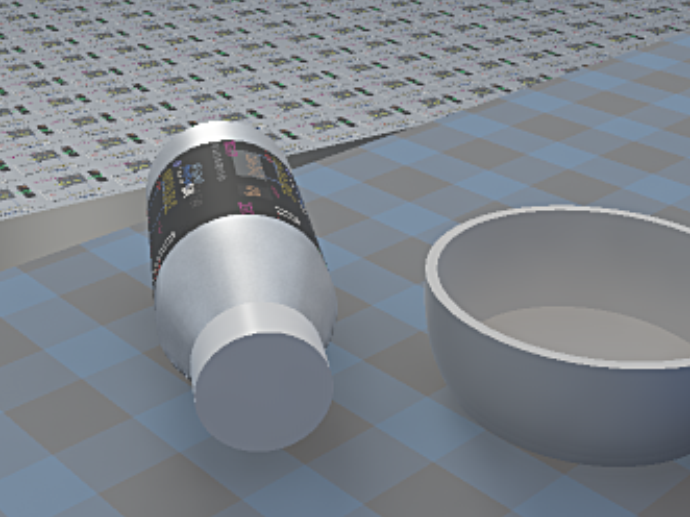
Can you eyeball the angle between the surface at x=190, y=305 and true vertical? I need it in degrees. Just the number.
32
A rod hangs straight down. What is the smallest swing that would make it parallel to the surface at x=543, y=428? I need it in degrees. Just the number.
17
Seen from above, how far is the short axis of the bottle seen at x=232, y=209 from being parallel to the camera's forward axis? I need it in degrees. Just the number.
80
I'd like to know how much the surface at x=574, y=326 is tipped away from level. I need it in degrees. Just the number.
0
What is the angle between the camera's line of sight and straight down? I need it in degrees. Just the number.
63
